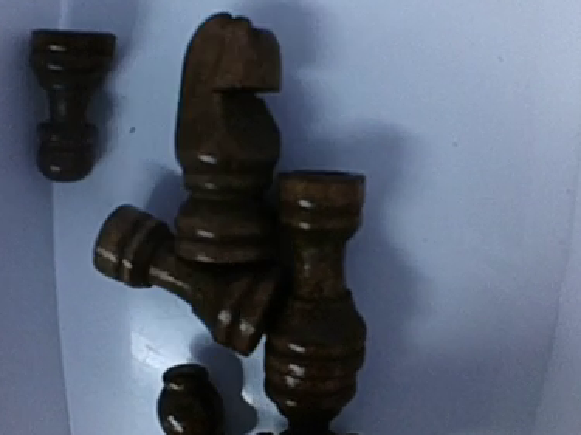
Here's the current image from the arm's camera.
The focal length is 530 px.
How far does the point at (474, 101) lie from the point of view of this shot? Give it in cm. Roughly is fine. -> About 8 cm.
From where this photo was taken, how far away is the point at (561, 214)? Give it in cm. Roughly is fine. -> About 8 cm.
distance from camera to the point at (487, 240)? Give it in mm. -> About 84 mm.
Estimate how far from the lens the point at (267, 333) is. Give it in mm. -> About 83 mm.
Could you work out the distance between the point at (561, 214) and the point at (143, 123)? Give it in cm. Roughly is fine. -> About 8 cm.
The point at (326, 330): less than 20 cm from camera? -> Yes.
